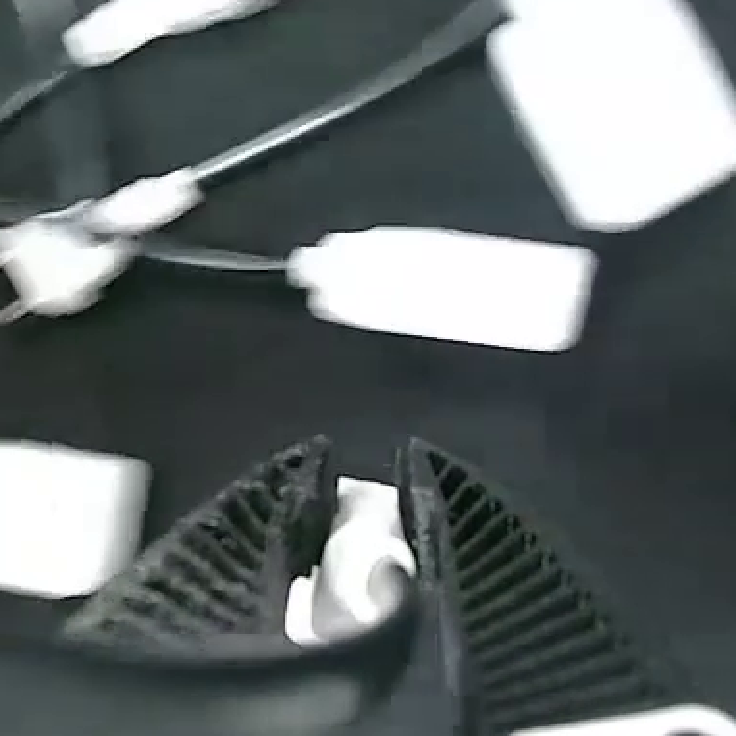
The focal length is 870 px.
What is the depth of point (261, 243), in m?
0.214
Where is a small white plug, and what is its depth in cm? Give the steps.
Position in the image: (60, 268)
Edge pixels: (37, 218), (53, 315)
Size in the image = sqrt((53 - 37)^2 + (315 - 218)^2) = 98 px
Actual size ≈ 2.4 cm
Depth = focal length * actual size / size in the image = 870 * 2.4 / 98 = 21.3 cm
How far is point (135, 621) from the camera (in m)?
0.093
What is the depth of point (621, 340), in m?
0.206
